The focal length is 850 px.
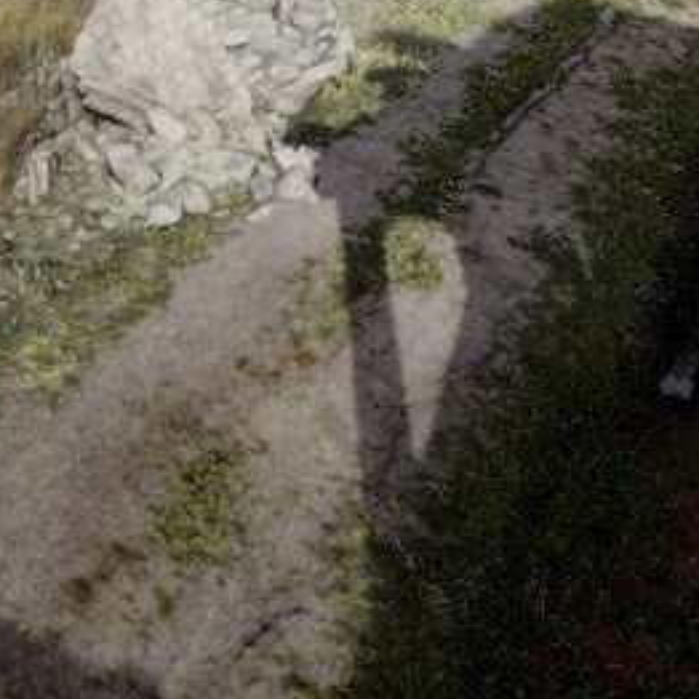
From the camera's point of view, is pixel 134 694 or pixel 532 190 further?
pixel 532 190

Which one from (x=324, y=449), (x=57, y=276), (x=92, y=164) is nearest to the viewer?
(x=324, y=449)

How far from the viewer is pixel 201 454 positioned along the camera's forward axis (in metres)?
6.78

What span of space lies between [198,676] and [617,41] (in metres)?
11.2

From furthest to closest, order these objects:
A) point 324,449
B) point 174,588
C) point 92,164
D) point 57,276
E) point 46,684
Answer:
1. point 92,164
2. point 57,276
3. point 324,449
4. point 174,588
5. point 46,684

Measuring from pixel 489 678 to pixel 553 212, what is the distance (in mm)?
5564

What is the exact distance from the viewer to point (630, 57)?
12666mm

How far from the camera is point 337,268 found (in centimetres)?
859

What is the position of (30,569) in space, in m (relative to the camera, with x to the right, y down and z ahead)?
(-2.29, 1.58, 6.00)

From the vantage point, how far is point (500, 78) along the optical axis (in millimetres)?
11676

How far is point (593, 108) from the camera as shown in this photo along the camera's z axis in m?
11.5

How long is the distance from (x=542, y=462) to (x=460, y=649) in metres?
1.66

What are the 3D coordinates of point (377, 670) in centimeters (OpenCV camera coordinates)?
(18, 220, 579)

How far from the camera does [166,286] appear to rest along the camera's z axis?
8.16 metres

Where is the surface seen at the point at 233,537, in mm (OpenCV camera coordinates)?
(-885, 1423, 6387)

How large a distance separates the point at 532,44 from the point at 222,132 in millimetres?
5375

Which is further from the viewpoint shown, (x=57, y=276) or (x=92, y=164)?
(x=92, y=164)

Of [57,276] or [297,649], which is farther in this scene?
[57,276]

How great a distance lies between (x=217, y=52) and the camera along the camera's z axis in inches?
402

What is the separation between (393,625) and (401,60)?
27.1 feet

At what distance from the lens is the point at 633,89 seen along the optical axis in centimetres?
1184

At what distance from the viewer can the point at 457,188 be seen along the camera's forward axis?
988cm

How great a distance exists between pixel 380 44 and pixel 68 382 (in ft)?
24.6
